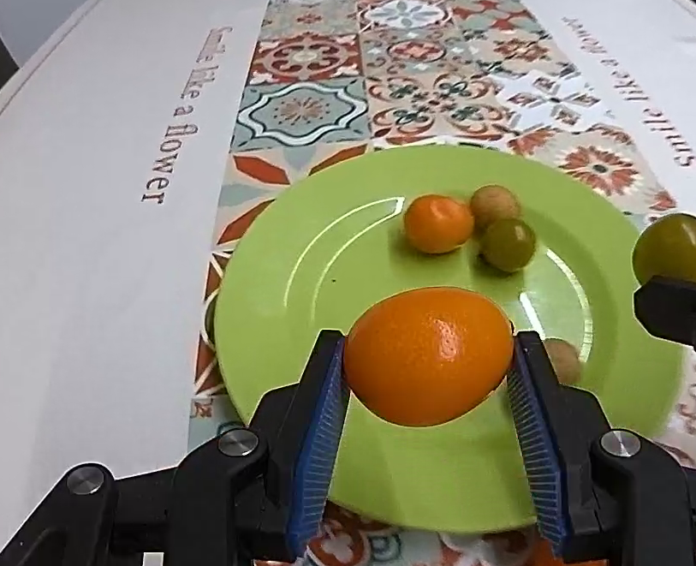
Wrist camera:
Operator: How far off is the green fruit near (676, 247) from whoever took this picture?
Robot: ~12.7 centimetres.
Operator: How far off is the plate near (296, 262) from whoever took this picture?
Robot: ~25.9 centimetres.
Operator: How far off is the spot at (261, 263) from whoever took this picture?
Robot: ~25.3 centimetres.
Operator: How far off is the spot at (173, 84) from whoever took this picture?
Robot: ~41.5 centimetres.
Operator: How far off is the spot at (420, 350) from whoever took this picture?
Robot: ~10.5 centimetres.
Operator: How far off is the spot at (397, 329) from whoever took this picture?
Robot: ~10.8 centimetres.
